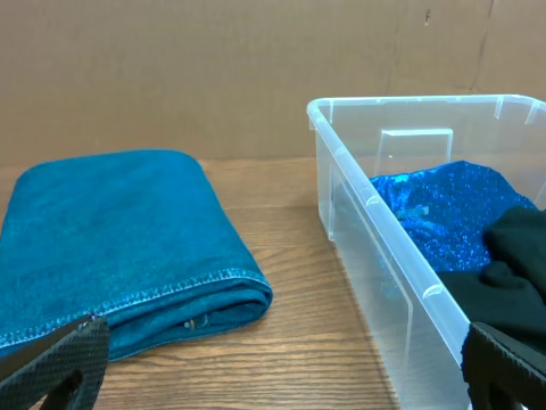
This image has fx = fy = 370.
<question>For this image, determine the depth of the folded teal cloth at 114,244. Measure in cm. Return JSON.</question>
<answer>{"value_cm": 31.8}</answer>
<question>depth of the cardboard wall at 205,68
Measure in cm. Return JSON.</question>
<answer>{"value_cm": 54.7}</answer>
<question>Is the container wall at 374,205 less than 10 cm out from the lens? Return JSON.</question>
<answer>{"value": false}</answer>
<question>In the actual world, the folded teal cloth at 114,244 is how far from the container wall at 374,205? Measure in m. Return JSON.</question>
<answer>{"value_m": 0.221}</answer>
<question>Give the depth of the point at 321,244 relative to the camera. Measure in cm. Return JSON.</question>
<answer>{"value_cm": 40.6}</answer>
